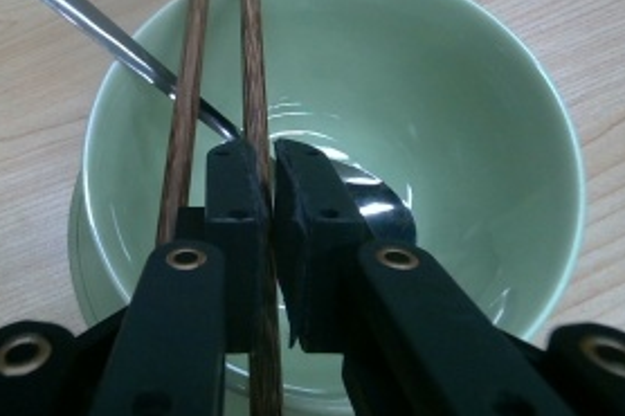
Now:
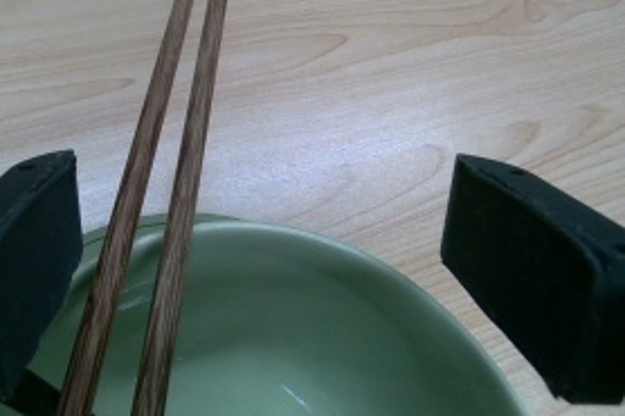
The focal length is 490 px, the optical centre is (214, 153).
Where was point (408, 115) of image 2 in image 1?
out of view
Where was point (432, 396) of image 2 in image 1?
[452, 68]
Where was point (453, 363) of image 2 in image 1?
[459, 26]
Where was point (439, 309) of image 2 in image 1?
out of view
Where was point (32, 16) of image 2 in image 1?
out of view
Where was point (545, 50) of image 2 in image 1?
out of view
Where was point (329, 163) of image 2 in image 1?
out of view
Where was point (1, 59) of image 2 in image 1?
out of view
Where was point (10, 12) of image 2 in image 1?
out of view
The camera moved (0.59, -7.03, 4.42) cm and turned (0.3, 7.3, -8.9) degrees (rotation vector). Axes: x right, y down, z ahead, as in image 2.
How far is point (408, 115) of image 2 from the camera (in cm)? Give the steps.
Same point in image 1: out of view, so can't triangulate
Depth by eye ≈ 20.8 cm
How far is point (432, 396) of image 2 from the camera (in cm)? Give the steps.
Same point in image 1: (452, 68)
Lens distortion: small
Corrected for the turn = (452, 68) rotated by (-0.3, -7.3, 8.9) degrees = (388, 106)
Shift in y = 106 - 396 = -290 px
Pixels from centre = 106 - 153 = -47 px
Depth = (focal length × move down - pixels from centre × move ahead) / shift = (490 × (-7.03) - (-47) × 4.42) / (-290) = (-3444.7 - (-207.74)) / (-290) = -3236.96 / (-290) = 11.2 cm
